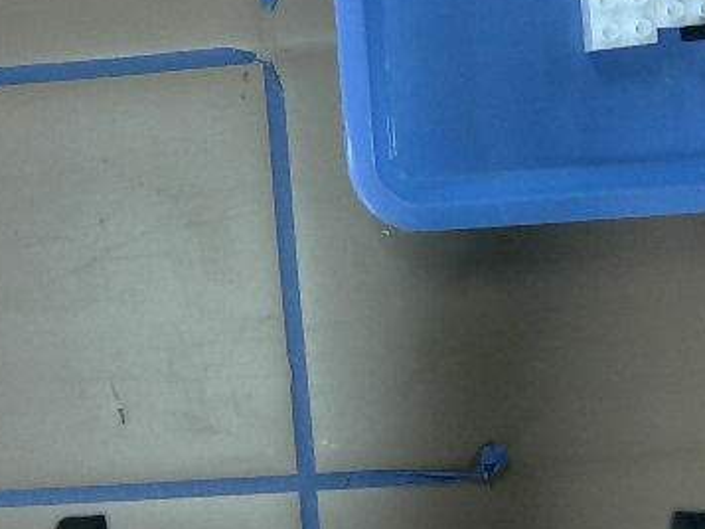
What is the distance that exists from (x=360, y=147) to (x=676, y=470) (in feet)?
0.819

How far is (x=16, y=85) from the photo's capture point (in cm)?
49.6

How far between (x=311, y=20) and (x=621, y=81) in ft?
0.548

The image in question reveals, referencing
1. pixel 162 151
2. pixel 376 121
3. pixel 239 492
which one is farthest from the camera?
pixel 239 492

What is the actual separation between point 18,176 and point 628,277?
1.117ft

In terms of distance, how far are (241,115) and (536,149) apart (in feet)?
0.524

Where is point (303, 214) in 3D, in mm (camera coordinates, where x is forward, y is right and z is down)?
(501, -27, -28)

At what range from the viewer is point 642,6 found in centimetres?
45.1

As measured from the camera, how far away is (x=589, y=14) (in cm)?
45.4

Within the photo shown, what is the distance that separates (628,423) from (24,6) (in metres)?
0.403

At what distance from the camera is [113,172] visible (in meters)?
0.502

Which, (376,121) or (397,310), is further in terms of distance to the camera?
(397,310)

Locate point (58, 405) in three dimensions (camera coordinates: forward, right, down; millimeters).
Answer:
(528, -169, 81)

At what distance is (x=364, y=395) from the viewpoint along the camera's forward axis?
1.698ft

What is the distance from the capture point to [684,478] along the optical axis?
1.692ft

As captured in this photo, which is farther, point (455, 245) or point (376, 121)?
point (455, 245)

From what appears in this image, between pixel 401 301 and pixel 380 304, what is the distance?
0.040 ft

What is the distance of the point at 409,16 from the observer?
47.8cm

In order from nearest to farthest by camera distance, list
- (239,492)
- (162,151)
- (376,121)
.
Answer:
(376,121)
(162,151)
(239,492)

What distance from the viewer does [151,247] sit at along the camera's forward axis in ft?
1.670

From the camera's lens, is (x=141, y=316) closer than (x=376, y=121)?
No

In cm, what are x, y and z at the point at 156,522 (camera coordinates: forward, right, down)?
(53.7, -11.3, 14.8)

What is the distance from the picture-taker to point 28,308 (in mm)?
518
